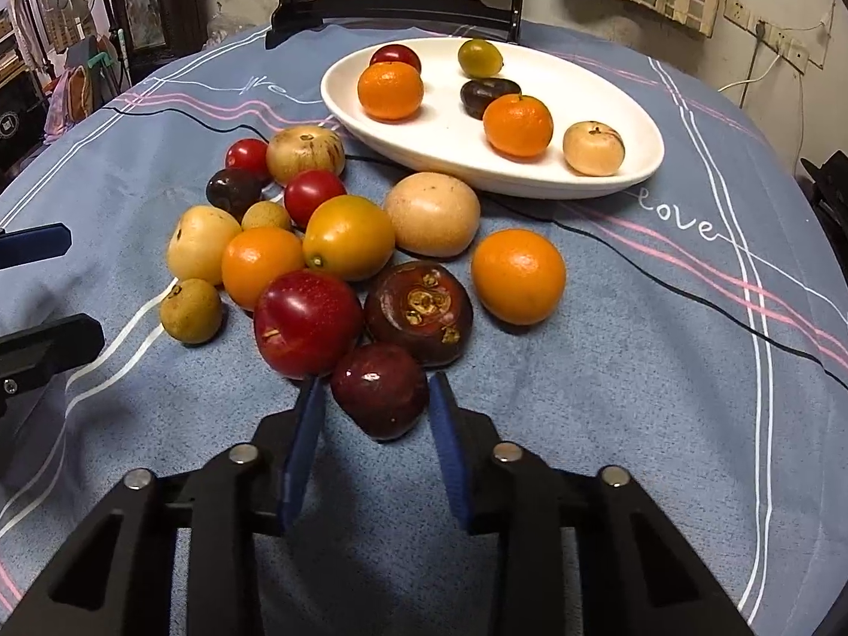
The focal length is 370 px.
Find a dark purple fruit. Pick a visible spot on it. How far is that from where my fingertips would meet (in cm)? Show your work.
Where the fingertips would meet: at (380, 391), depth ≈ 12.9 cm
Dark purple fruit: at (380, 386), depth ≈ 10.9 cm
Ahead = object depth − fingertip depth = 10.9 − 12.9 = -2.0 cm
Right of the fingertips ≈ 0.0 cm
Down from the fingertips ≈ -0.7 cm
Straight-line distance = √(ahead² + right² + down²) = √((-2.0)² + 0.0² + (-0.7)²) = 2.1 cm
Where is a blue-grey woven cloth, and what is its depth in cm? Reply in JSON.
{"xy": [397, 592], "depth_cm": 8.5}
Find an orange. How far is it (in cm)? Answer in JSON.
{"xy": [516, 268], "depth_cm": 12.8}
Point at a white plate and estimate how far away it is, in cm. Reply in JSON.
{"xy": [443, 138], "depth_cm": 22.5}
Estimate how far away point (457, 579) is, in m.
0.09
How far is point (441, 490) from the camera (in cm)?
10.7
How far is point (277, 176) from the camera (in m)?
0.20
